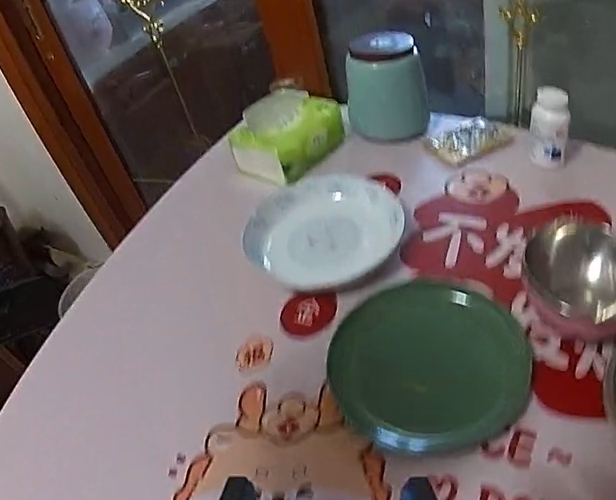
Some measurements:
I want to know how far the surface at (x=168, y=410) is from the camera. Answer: 43.3 cm
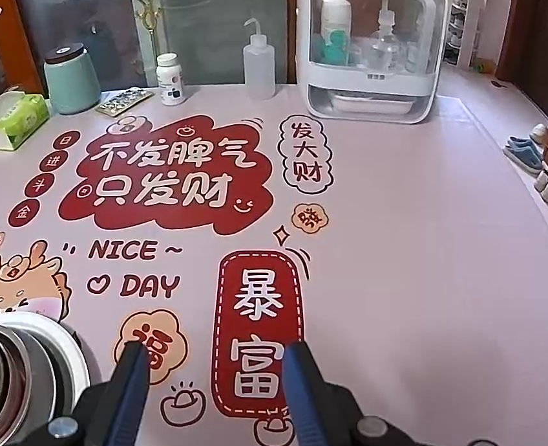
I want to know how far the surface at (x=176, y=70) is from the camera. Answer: 70.6 cm
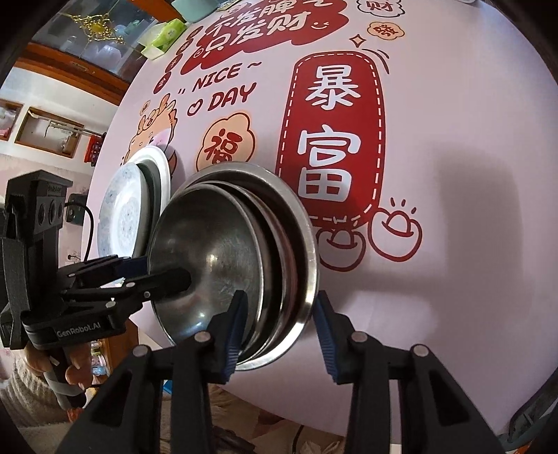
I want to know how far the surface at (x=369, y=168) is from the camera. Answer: 15.1 cm
